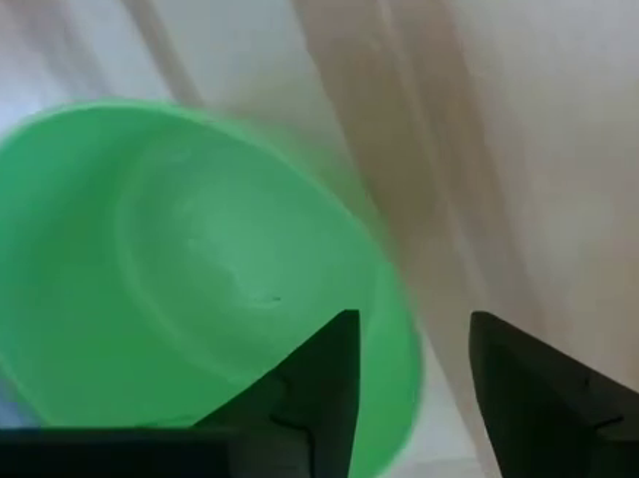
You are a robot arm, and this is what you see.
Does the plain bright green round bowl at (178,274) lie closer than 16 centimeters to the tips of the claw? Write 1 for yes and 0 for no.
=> 1
